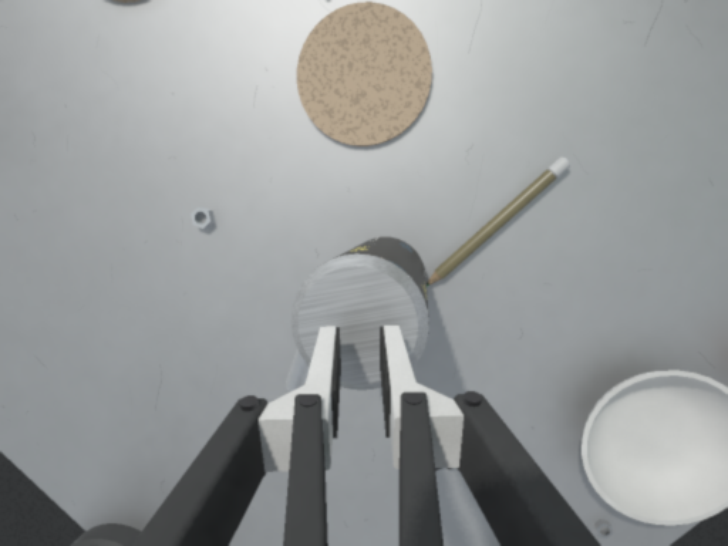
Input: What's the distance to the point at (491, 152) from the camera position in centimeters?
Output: 27.8cm.
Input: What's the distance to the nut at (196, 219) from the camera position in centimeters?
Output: 30.4cm.
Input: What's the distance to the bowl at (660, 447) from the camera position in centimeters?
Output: 28.5cm.
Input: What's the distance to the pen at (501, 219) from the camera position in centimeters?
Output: 27.5cm.
